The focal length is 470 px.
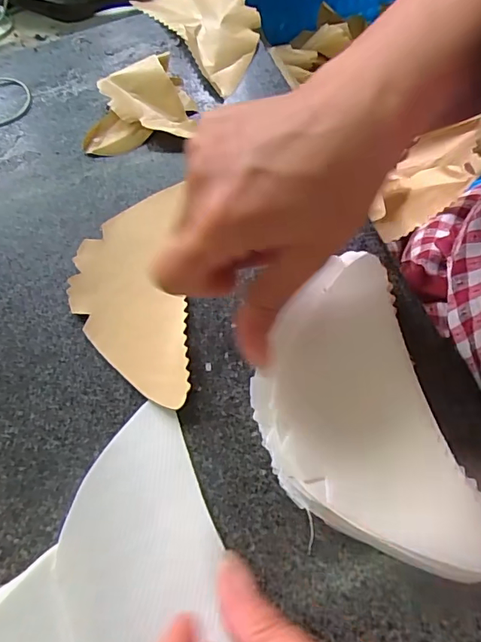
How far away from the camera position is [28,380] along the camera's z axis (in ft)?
0.87

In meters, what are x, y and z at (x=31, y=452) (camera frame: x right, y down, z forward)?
(-0.111, 0.069, 0.251)

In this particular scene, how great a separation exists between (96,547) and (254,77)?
0.33 metres

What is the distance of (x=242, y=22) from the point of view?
1.211ft

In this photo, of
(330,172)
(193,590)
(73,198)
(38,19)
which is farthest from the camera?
(38,19)

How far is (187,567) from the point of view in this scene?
9.22 inches

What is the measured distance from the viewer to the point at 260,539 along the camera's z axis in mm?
241

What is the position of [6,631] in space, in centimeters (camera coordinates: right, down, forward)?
(-9.8, 12.9, 20.3)

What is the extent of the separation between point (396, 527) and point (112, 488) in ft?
0.44

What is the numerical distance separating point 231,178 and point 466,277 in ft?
0.55

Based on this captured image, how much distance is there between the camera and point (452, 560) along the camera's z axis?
0.22 m

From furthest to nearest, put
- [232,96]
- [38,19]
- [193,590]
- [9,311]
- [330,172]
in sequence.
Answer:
1. [38,19]
2. [232,96]
3. [9,311]
4. [193,590]
5. [330,172]

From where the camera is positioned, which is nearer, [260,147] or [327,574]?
[260,147]

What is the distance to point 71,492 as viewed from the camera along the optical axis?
245 mm

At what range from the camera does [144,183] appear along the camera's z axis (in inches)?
12.43

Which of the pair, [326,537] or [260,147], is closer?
[260,147]

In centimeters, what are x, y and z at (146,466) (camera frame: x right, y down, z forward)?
(-4.9, 7.4, 24.6)

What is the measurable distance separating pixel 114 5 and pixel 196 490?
41.4 centimetres

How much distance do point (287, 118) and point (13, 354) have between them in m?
0.20

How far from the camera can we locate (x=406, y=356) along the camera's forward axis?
250 millimetres

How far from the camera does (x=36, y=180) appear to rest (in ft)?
1.03

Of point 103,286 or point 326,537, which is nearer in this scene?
point 326,537

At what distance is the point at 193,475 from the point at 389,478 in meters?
0.10
